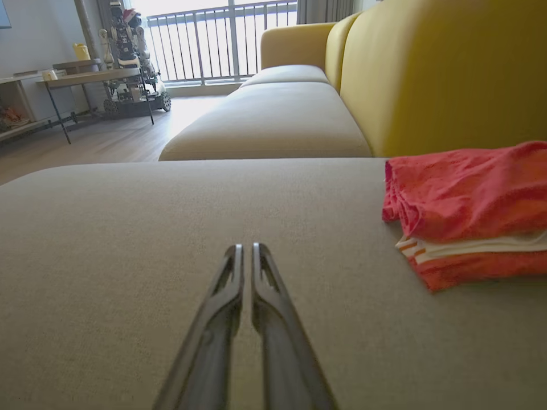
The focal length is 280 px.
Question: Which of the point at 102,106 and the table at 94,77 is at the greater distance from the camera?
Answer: point at 102,106

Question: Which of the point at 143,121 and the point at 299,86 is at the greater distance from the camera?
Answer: point at 143,121

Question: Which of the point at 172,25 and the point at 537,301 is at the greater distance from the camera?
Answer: point at 172,25

